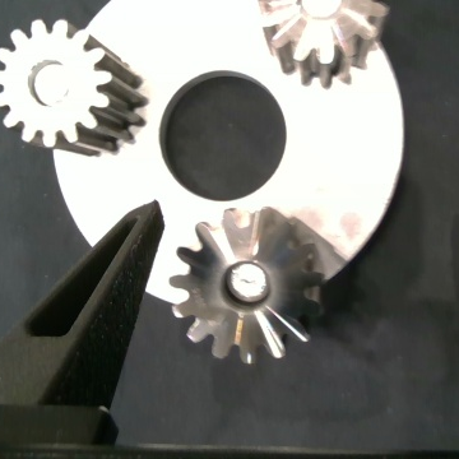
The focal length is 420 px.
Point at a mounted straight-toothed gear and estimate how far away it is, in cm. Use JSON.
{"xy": [54, 87], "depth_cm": 14.0}
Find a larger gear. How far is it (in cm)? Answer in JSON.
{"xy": [247, 283], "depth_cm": 13.7}
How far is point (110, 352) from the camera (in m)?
0.088
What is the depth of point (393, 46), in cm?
16.4
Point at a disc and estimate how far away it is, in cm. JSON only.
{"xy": [365, 140], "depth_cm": 16.3}
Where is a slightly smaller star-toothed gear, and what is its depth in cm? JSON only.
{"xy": [323, 32], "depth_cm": 13.8}
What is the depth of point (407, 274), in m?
0.167
